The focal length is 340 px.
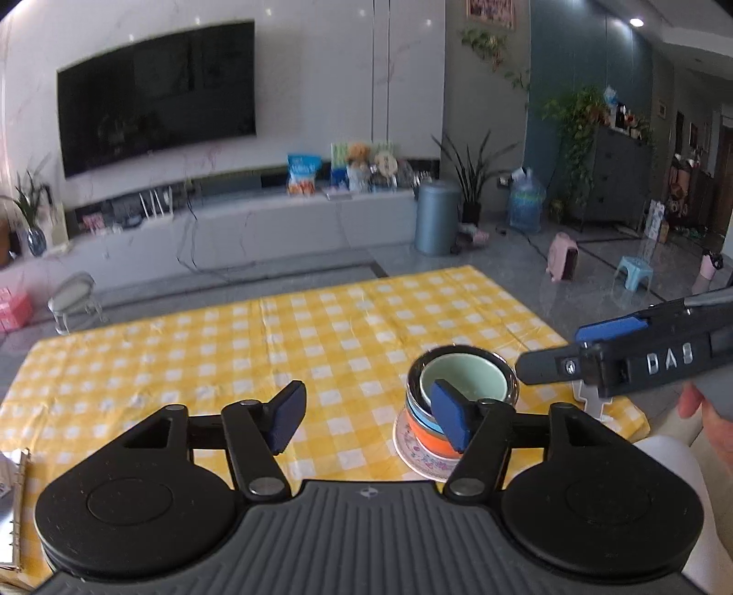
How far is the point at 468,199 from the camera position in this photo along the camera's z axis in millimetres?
2119

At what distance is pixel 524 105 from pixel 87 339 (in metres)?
2.821

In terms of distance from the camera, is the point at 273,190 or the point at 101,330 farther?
the point at 273,190

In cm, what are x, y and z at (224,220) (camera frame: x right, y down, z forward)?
(-75.0, -44.8, 164.4)

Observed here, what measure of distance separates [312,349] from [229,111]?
1.584 metres

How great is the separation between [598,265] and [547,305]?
87.4 centimetres

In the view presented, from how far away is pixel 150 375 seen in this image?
498 mm

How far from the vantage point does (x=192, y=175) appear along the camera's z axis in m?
1.685

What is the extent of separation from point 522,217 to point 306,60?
1.837 m

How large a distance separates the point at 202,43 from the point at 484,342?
1907mm

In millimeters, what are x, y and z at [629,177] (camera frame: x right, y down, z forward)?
(2472, -1213, 2347)

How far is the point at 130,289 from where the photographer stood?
157.6cm

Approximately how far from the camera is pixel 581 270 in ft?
6.028

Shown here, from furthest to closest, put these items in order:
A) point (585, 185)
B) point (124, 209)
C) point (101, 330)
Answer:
point (585, 185) > point (124, 209) > point (101, 330)

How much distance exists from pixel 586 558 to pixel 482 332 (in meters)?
0.610

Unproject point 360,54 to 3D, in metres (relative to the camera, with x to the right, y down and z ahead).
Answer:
(-0.042, -1.472, 1.604)

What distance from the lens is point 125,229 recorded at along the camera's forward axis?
1511 mm

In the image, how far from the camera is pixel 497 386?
353 mm

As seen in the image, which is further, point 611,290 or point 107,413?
point 611,290

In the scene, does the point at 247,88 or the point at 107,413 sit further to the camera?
the point at 247,88

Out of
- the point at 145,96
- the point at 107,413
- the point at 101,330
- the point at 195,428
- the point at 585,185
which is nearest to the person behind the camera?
the point at 195,428

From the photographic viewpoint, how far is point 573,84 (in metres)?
2.010

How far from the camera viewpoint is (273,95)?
5.253ft
